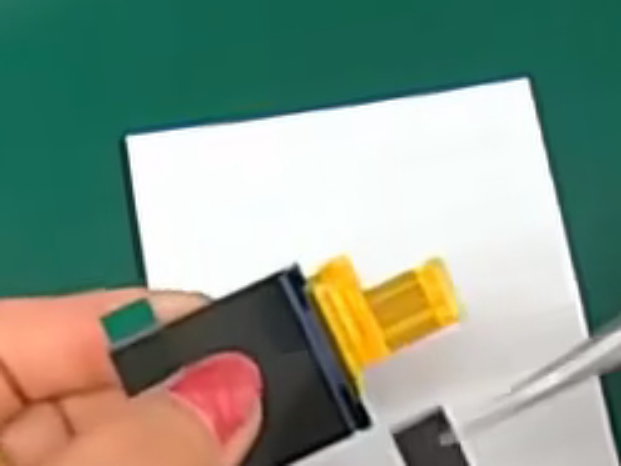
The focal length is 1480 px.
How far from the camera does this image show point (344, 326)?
22.6 centimetres

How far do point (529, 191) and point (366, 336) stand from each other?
0.286ft

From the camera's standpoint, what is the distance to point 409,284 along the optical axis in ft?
0.744

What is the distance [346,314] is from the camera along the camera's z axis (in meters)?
0.225

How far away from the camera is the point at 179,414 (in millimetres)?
208

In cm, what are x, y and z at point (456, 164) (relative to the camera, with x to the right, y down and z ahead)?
(3.0, -1.4, 30.5)

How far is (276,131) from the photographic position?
309 mm

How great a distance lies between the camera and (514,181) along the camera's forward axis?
302mm

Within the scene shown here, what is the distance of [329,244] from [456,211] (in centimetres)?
2.7

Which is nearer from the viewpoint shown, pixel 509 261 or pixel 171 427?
pixel 171 427

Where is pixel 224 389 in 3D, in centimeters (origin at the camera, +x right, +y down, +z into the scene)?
(-1.3, 2.3, 21.6)

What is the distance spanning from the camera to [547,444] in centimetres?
28.2

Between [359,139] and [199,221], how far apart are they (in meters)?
0.038

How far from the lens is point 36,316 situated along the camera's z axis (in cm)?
23.0

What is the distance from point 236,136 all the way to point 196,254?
2.8 centimetres

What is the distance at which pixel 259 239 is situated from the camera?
30.0cm

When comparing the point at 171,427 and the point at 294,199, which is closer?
the point at 171,427

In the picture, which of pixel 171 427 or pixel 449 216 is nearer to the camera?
pixel 171 427

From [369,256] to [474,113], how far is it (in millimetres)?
37

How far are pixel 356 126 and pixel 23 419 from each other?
0.105 meters

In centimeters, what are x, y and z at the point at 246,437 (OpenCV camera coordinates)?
(-0.9, 3.0, 21.8)
